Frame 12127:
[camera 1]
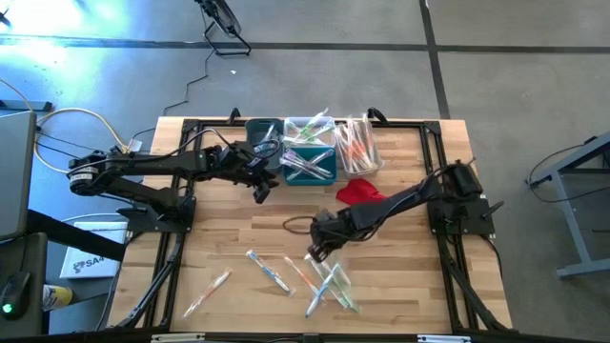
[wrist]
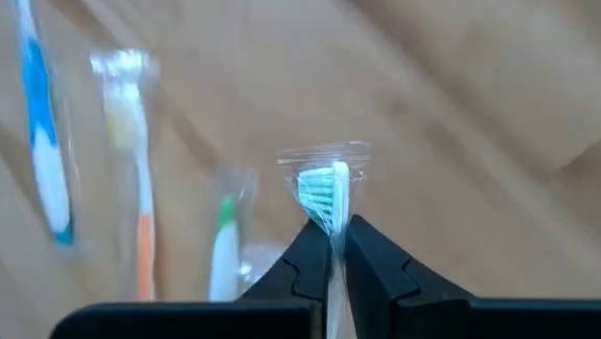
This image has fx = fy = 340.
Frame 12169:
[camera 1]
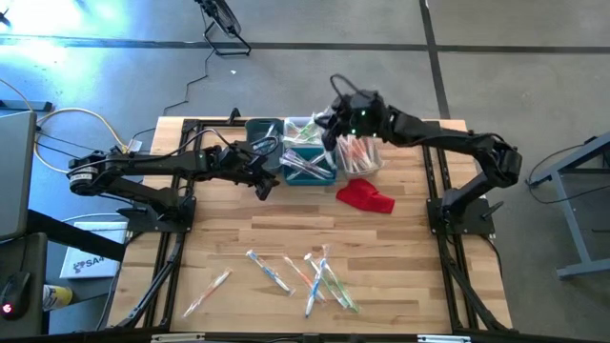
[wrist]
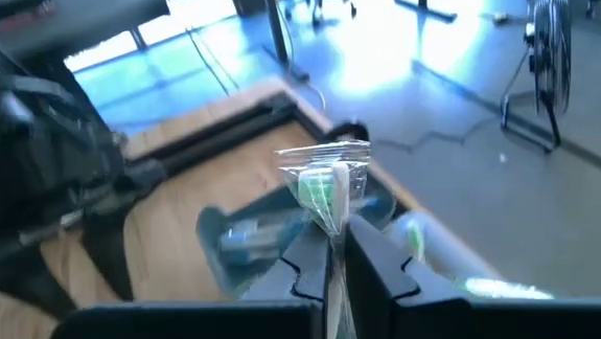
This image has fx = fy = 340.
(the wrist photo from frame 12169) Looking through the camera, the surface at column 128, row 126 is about 2.414 m away.
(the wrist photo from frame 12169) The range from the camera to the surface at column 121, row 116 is 2.512 m.
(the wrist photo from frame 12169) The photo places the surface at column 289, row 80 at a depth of 2.497 m.
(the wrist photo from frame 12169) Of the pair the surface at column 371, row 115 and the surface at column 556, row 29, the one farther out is the surface at column 371, row 115.
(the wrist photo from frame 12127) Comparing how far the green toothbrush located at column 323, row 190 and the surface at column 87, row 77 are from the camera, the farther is the surface at column 87, row 77.
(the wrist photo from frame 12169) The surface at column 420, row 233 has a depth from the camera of 0.342 m.
